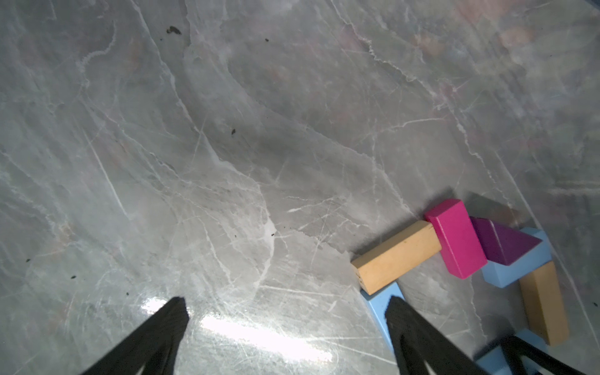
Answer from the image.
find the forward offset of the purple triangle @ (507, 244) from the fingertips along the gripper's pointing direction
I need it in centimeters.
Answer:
7 centimeters
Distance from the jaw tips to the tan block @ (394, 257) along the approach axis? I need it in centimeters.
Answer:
7 centimeters
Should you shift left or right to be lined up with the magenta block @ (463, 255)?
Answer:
Right
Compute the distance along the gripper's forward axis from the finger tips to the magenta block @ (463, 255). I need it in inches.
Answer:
3 inches
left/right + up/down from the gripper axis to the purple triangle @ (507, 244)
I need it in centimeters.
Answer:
18 centimeters to the right / 3 centimeters down
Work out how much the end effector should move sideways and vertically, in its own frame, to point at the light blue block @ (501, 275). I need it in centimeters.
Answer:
19 centimeters to the right / 6 centimeters down
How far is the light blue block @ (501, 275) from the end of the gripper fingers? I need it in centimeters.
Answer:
21 centimeters
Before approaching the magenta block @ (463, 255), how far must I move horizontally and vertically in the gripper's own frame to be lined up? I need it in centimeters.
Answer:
15 centimeters to the right / 4 centimeters down
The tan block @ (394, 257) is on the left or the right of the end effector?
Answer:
Right
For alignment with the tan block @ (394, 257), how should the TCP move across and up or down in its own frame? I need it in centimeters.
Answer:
9 centimeters to the right / 4 centimeters down
